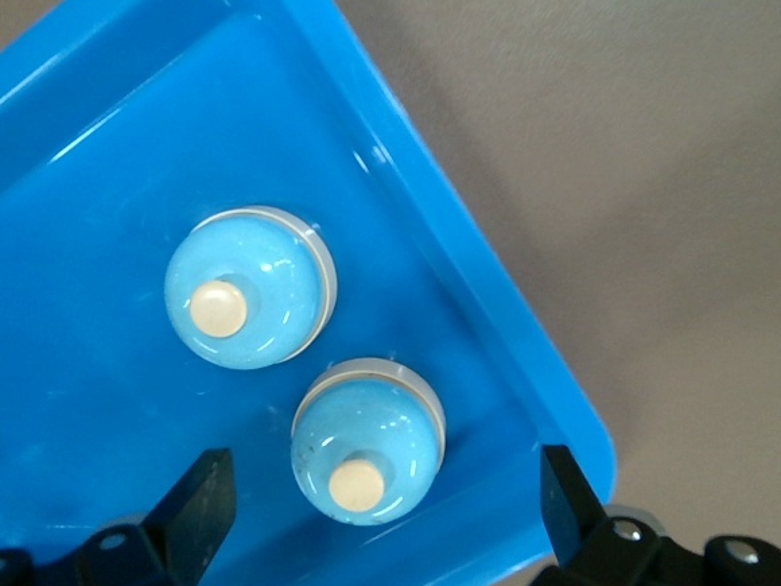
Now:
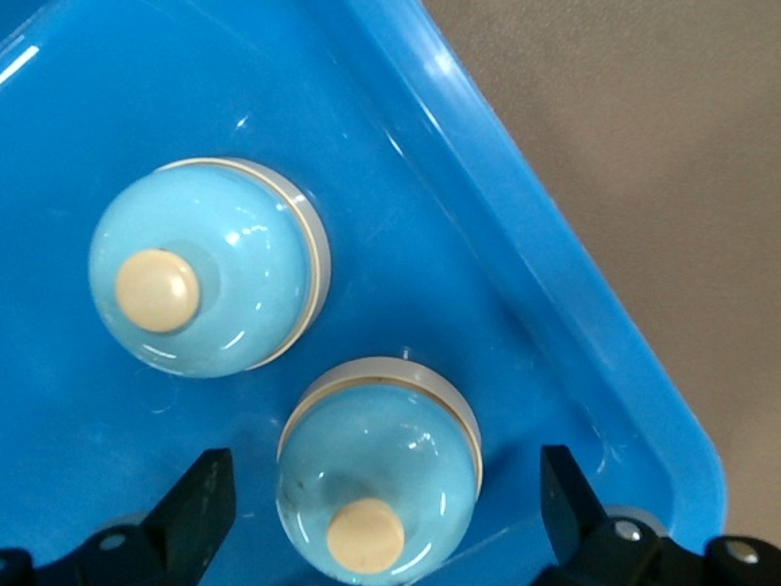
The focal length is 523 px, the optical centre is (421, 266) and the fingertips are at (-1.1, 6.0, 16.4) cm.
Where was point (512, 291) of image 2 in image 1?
[469, 312]
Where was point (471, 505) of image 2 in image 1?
[435, 469]
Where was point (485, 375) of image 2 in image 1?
[449, 373]
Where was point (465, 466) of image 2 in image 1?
[431, 440]
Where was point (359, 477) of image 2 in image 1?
[353, 444]
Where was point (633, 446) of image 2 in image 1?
[554, 433]
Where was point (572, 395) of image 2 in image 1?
[514, 392]
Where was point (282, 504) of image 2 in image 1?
[296, 464]
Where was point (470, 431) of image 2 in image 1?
[436, 415]
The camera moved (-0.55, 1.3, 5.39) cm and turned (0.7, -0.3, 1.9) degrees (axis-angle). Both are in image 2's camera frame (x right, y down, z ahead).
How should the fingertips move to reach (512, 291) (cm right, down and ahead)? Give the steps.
Match in image 1: (469, 312)
Lens distortion: small
Corrected for the turn = (469, 312) rotated by (-0.7, 0.3, -1.9) degrees = (473, 317)
Parallax in x = 473 - 512 = -39 px
Pixels from centre = 473 - 421 = 52 px
Depth = (focal length * move right - pixels from centre * move ahead) / parallax = (523 * (-0.55) - 52 * 5.39) / (-39) = (-287.65 - 280.28) / (-39) = -567.93 / (-39) = 14.6 cm
Right of the camera = (x - centre x) * depth / focal length = (512 - 421) * 14.6 / 523 = 2.5 cm
Down from the camera = (y - centre y) * depth / focal length = (291 - 266) * 14.6 / 523 = 0.7 cm
From the fingertips = (right, down, depth) - fingertips = (2.5, 0.7, 14.6) - (-1.1, 6.0, 16.4) = (3.6, -5.3, -1.8) cm
Would closing now pinch that exact spot? no
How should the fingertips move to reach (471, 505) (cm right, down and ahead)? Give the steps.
Match in image 1: (435, 469)
Lens distortion: small
Corrected for the turn = (435, 469) rotated by (-0.7, 0.3, -1.9) degrees = (445, 476)
Parallax in y = 476 - 505 = -29 px
Pixels from centre = 476 - 266 = 210 px
Depth = (focal length * move down - pixels from centre * move ahead) / parallax = (523 * 1.3 - 210 * 5.39) / (-29) = (679.9 - 1131.9) / (-29) = -452 / (-29) = 15.6 cm
Right of the camera = (x - centre x) * depth / focal length = (471 - 421) * 15.6 / 523 = 1.5 cm
Down from the camera = (y - centre y) * depth / focal length = (505 - 266) * 15.6 / 523 = 7.1 cm
From the fingertips = (right, down, depth) - fingertips = (1.5, 7.1, 15.6) - (-1.1, 6.0, 16.4) = (2.6, 1.1, -0.8) cm
Would closing now pinch that exact spot? maybe
